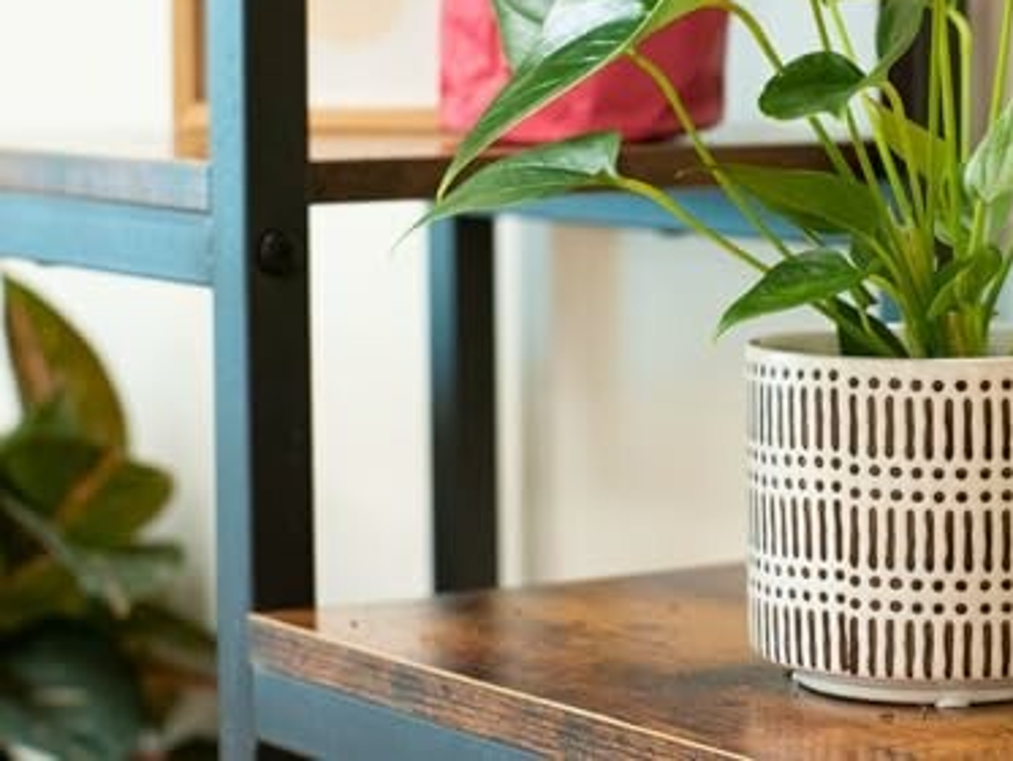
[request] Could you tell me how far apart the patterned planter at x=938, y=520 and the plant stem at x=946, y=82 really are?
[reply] About 0.15 m apart.
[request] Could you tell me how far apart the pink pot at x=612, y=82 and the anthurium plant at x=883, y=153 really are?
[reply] About 0.31 m apart.
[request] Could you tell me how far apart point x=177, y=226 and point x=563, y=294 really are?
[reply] About 0.44 m apart.
